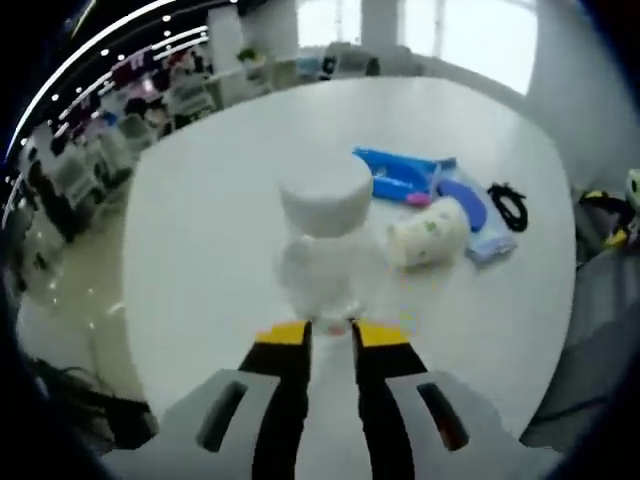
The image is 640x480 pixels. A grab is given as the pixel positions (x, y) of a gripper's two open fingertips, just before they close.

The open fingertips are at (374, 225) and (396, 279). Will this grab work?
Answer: No

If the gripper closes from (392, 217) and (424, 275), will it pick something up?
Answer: Yes

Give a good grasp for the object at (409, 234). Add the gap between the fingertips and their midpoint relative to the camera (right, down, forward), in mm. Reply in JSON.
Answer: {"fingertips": [[423, 204], [453, 258]], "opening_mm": 81, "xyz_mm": [125, -6, 222]}

